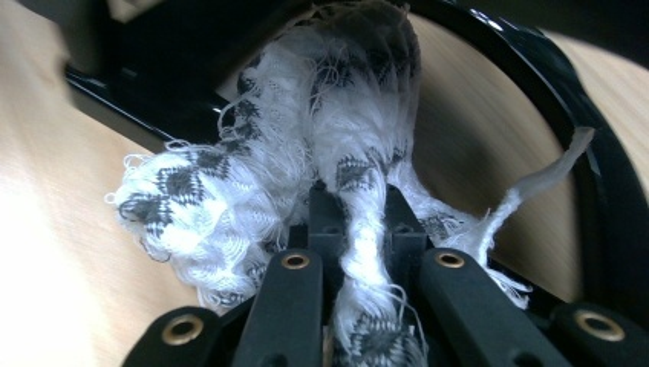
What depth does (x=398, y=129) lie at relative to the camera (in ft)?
0.326

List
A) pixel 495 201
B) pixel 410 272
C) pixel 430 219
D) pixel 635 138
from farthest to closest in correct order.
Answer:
pixel 635 138
pixel 495 201
pixel 430 219
pixel 410 272

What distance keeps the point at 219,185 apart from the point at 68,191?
0.056 m

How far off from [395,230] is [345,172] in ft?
0.062

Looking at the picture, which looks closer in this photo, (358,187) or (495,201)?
(358,187)

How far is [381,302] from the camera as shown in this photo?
0.069 m

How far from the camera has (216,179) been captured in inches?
3.47

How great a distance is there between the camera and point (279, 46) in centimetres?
9.5

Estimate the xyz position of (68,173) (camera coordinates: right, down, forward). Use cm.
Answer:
(-8.3, -0.3, 10.8)

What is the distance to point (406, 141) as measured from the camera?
10.5cm

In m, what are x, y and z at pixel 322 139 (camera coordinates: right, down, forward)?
(0.000, -0.011, 0.088)

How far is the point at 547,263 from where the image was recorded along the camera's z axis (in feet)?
0.532

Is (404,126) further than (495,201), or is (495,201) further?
(495,201)

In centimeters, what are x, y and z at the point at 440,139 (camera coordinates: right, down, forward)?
(6.1, -2.3, 17.5)

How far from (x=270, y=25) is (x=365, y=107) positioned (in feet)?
0.305

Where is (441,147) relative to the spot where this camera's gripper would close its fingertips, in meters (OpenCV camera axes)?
(0.052, -0.025, 0.060)

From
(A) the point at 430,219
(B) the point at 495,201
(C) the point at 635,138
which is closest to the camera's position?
(A) the point at 430,219

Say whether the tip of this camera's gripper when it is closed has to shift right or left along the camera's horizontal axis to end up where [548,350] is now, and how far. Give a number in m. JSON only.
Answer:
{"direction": "right", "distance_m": 0.024}

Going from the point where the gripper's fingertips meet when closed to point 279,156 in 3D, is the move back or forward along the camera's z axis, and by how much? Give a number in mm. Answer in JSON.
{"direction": "back", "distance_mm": 19}

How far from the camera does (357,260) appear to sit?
0.240ft

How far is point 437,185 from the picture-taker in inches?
6.22

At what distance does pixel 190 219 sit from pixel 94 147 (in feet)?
0.163

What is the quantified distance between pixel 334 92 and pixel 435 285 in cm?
5.5

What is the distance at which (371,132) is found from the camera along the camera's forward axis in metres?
0.089

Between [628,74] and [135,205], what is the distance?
384 millimetres

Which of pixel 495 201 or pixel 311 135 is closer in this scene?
pixel 311 135

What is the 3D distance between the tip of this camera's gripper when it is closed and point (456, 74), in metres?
0.147
